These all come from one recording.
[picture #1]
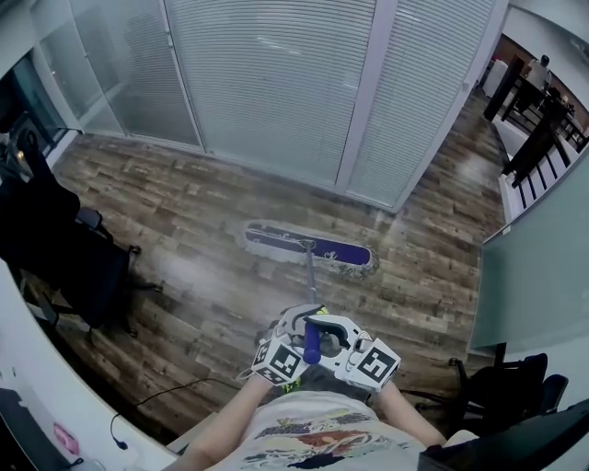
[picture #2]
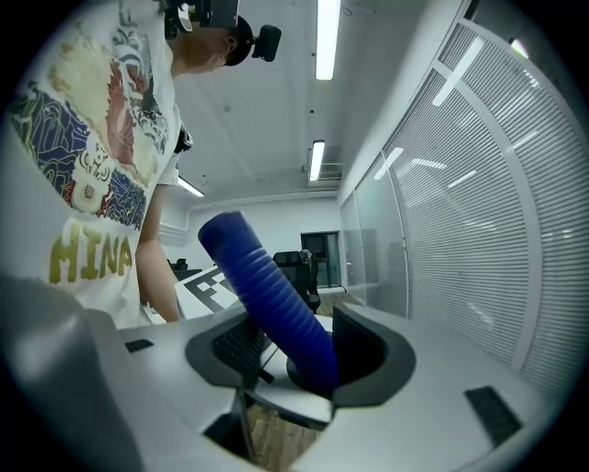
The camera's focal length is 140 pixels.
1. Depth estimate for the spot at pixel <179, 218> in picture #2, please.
12.5 feet
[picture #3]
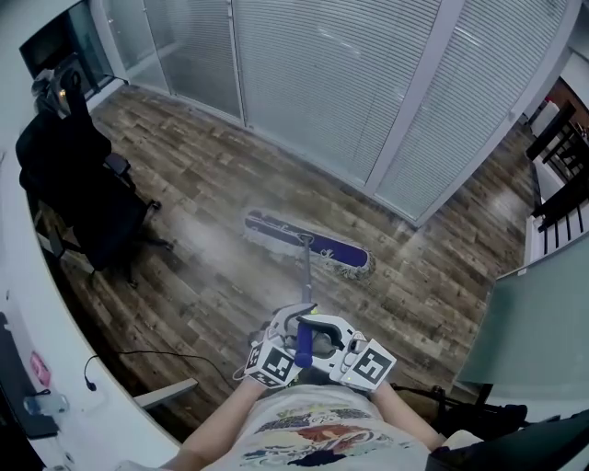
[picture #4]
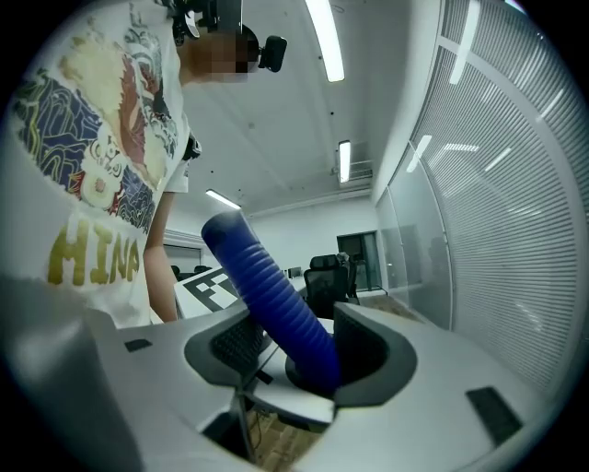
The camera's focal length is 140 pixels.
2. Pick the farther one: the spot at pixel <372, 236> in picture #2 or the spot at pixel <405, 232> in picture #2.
the spot at pixel <372, 236> in picture #2
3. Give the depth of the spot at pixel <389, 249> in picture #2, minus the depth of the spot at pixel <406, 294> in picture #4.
-1.1 feet
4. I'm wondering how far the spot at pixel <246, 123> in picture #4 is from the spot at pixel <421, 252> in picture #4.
12.0 feet
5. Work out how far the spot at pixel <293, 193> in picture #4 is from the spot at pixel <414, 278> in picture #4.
12.9 feet
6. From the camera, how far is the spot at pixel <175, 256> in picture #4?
11.4 feet
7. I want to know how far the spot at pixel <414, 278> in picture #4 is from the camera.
5.9 feet
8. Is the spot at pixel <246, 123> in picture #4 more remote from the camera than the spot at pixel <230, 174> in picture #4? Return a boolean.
false
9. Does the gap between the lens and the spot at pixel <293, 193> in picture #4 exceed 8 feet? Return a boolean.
true
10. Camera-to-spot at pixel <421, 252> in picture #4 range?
5.1 feet
